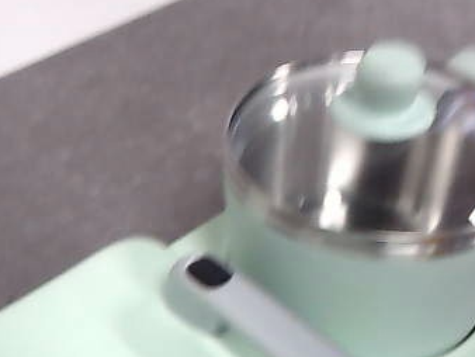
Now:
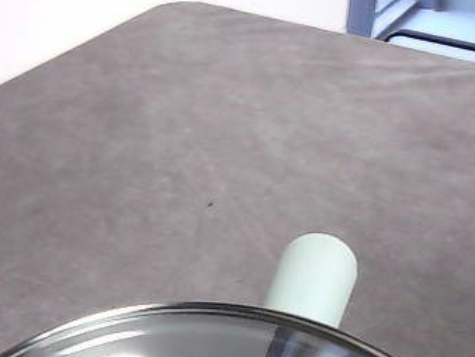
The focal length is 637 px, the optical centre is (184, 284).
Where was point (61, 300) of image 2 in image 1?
hidden
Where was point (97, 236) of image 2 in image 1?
hidden
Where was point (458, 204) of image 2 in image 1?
out of view
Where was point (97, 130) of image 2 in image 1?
[311, 9]
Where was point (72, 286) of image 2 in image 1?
hidden
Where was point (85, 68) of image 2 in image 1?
out of view
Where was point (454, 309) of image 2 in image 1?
out of view
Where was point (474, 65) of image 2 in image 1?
out of view
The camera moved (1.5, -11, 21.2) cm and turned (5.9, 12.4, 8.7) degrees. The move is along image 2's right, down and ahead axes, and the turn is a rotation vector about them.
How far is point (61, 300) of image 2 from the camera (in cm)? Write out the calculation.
Same point in image 1: hidden, so can't triangulate
Depth by eye ≈ 41.4 cm
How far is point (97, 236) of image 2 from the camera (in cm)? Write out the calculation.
Same point in image 1: hidden, so can't triangulate
Depth by eye ≈ 46.5 cm
